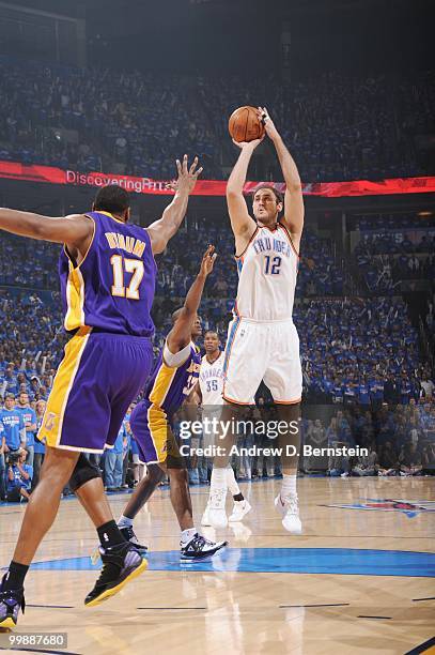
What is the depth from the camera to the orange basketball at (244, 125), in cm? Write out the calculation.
Edges: (246, 105), (246, 142)
True span parallel to the image plane ~ 28.7 cm
Span in the image = 142 - 105 = 37 px
Focal length ~ 850 px
Depth = focal length * true span / span in the image = 850 * 28.7 / 37 = 659.3 cm
